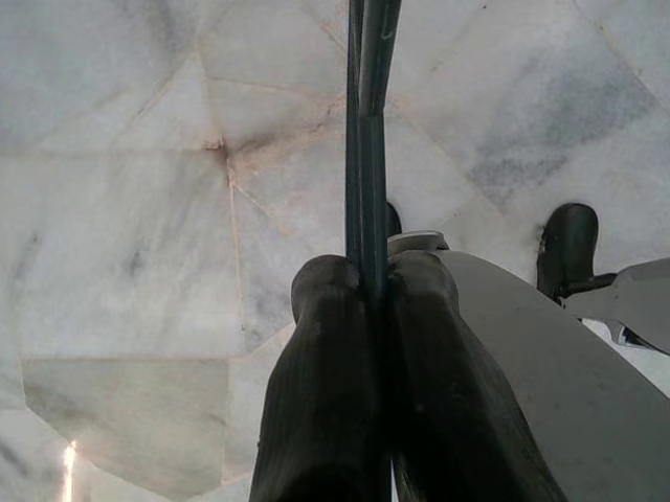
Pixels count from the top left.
Which sits further from the lens, the spot at (192, 418) or the spot at (579, 287)? Reply in plain English.
For the spot at (579, 287) versus the spot at (192, 418), the deeper object is the spot at (192, 418).
Could you tell me how far apart the spot at (94, 312) and the spot at (640, 306) really are (millimetres)? Reply in plain English.
Measured in 3D, the distance from the spot at (94, 312) to the spot at (640, 306) is 742 millimeters.
What is the depth value of the spot at (557, 112) (millimetres)? Reply in plain English.
Looking through the camera, the spot at (557, 112) is about 575 millimeters away.
Tell me the depth offset from the spot at (640, 306) to the spot at (94, 312). Report lengths in millimetres. Reply in plain English.
Along the depth axis, the spot at (94, 312) lies beyond the spot at (640, 306) by 225 millimeters.
